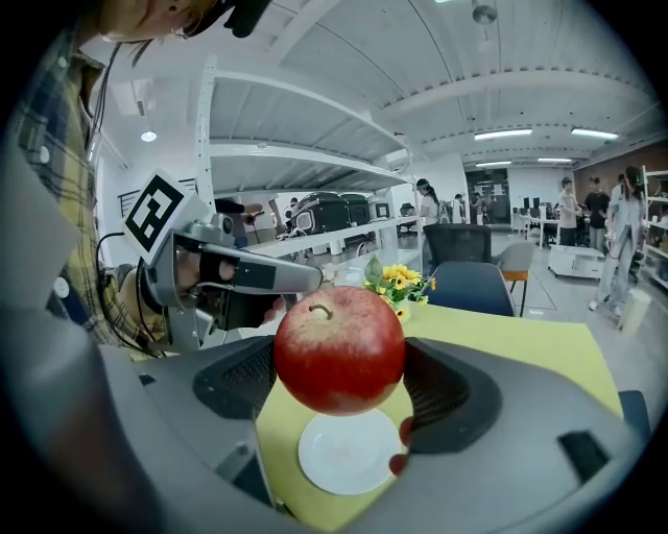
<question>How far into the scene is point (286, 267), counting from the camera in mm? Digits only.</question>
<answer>133</answer>
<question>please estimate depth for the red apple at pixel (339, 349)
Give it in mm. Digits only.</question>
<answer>65</answer>
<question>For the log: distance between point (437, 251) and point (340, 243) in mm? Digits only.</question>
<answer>3119</answer>
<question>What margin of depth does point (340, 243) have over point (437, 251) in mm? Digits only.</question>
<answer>3017</answer>
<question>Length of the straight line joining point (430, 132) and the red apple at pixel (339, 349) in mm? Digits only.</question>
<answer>4589</answer>
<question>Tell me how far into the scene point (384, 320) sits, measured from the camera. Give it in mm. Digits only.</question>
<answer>76</answer>
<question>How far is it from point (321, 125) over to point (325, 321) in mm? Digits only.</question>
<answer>1441</answer>
